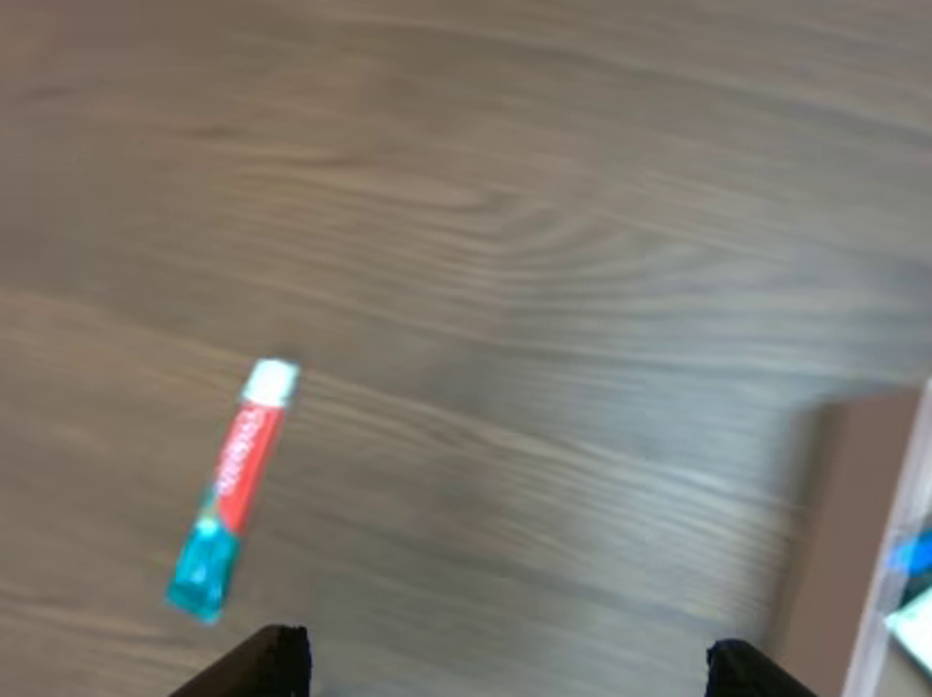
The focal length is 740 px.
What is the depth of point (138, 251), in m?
0.42
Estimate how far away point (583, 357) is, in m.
0.40
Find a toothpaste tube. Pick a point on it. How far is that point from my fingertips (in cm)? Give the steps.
Where the fingertips would meet: pixel (495, 667), depth ~ 9.5 cm
Toothpaste tube: pixel (213, 549), depth ~ 40.0 cm
Forward = object depth - fingertip depth = 40.0 - 9.5 = 30.5 cm
Right of the fingertips ~ -15.8 cm
Down from the fingertips ~ 4.4 cm
Total distance = sqrt(forward**2 + right**2 + down**2) = sqrt(30.5**2 + (-15.8)**2 + 4.4**2) = 34.6 cm
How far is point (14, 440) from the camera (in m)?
0.41
